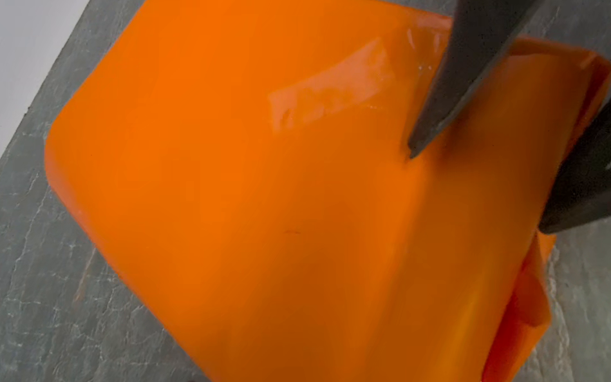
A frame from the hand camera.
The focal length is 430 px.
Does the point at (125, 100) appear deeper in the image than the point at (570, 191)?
yes

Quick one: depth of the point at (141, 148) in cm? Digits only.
19.2

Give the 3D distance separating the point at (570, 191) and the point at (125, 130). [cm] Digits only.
17.5

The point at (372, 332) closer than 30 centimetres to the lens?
yes

